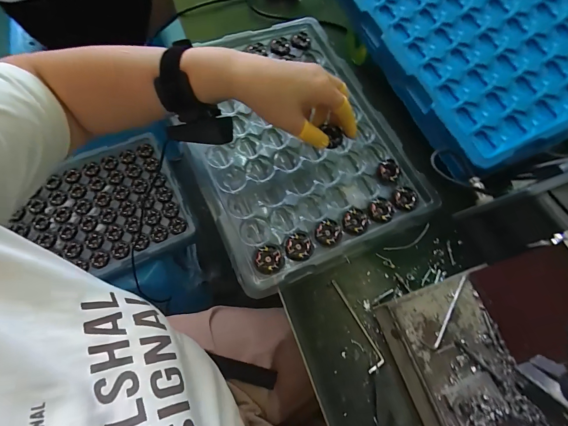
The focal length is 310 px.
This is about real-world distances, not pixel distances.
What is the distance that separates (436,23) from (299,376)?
1.785 feet

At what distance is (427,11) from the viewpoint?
1.381 feet

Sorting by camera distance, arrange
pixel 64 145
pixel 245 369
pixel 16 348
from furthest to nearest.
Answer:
pixel 245 369
pixel 64 145
pixel 16 348

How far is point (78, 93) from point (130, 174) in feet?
1.235

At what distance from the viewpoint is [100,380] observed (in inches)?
8.31

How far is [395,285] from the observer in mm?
367

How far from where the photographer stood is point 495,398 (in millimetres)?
278

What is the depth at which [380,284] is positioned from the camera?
36.7 cm

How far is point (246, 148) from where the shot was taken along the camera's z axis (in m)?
0.415

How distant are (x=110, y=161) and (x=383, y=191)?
0.580 metres

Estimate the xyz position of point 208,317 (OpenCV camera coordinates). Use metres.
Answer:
(-0.125, 0.173, 0.507)

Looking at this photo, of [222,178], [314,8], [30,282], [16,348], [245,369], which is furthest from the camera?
[314,8]

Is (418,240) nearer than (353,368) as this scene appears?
No

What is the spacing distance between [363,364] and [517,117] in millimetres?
343

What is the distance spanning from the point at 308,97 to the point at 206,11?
1.133ft

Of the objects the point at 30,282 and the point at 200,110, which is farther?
the point at 200,110

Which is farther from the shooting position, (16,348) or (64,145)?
(64,145)

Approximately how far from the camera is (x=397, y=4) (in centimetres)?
43.0

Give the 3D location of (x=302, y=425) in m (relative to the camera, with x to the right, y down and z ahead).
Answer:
(0.032, 0.378, 0.544)

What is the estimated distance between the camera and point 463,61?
1.303ft

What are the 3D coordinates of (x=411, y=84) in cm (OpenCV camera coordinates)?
(16.3, -16.5, 39.3)

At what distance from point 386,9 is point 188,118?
1.092 feet

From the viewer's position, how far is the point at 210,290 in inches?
35.52
